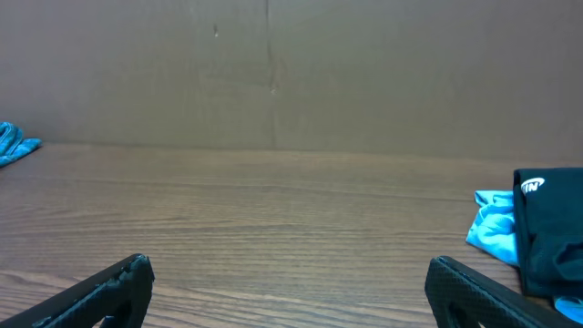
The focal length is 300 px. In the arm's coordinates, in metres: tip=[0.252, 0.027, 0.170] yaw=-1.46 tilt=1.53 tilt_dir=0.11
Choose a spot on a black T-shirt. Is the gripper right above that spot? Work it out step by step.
Black T-shirt: pixel (551, 228)
Spot straight below the gripper: below the image
Gap right in the image ~ 0.261 m
Gap up in the image ~ 0.164 m
Image right, in the arm's axes = (cos(yaw), sin(yaw)) = (cos(-1.46), sin(-1.46)) = (0.111, -0.994)
Image up, in the arm's axes = (-sin(yaw), cos(yaw)) = (0.994, 0.111)
Move = gap right * image right + gap up * image up = 0.261 * (0.111, -0.994) + 0.164 * (0.994, 0.111) = (0.192, -0.241) m
Target = tip + move = (0.252, 0.027) + (0.192, -0.241) = (0.444, -0.214) m
Distance to move = sqrt(0.192**2 + (-0.241)**2) = 0.308 m
Lined up (within 0.02 m)? 0.308 >= 0.02, so no
